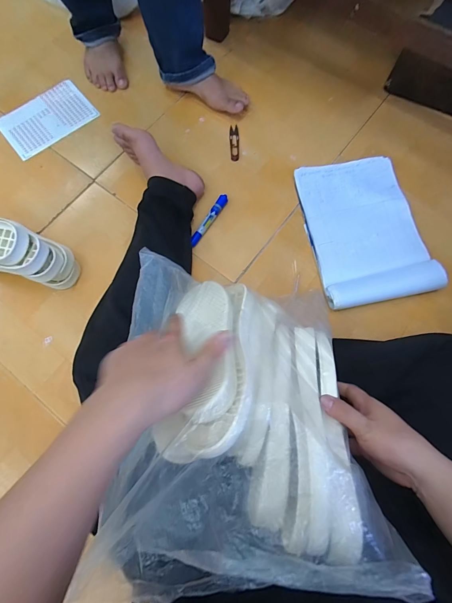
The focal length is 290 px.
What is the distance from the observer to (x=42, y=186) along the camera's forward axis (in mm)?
655

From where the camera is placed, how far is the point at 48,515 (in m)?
0.207

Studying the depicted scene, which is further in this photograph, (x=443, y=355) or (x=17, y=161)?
(x=17, y=161)

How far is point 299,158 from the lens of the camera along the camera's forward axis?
2.153 feet

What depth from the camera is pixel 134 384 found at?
0.254 metres

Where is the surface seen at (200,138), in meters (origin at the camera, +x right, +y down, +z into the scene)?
(-0.058, -0.374, 0.669)

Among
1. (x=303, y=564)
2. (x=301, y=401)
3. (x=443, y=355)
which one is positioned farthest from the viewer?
(x=443, y=355)

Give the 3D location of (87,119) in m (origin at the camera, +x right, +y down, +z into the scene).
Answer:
(-0.334, -0.437, 0.698)

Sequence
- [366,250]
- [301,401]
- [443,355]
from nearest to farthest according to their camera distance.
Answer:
[301,401]
[443,355]
[366,250]

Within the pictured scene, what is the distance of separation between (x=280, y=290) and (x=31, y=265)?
18.11 inches

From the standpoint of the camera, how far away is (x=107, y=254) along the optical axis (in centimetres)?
61.2

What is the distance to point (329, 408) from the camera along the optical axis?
0.343m

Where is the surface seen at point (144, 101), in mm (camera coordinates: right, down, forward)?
(-202, -491, 715)

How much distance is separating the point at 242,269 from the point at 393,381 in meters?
0.330

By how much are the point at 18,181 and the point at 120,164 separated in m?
0.231

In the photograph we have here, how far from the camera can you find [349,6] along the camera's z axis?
0.551 m

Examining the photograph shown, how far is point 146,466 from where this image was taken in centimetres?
33.2

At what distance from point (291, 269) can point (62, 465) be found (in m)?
0.491

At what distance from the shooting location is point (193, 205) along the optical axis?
0.617 metres

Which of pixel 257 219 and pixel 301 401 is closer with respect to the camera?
pixel 301 401

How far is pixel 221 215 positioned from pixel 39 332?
43.6cm

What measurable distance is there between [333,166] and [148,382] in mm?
617
